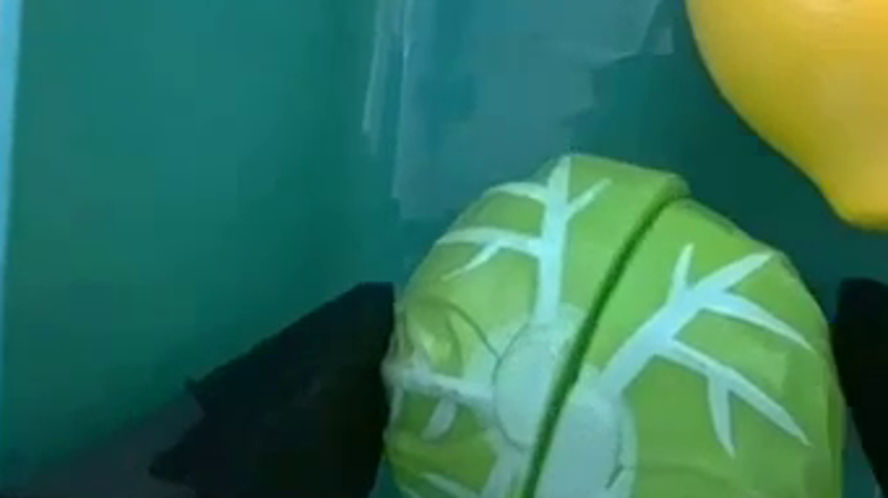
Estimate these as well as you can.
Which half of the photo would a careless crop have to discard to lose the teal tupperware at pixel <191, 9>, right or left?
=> left
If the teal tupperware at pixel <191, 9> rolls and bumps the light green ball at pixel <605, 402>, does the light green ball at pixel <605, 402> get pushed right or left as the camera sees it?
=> right
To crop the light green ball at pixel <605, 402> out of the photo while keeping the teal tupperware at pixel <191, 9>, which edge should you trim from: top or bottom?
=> bottom
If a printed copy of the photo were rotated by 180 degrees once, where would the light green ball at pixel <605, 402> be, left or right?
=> left
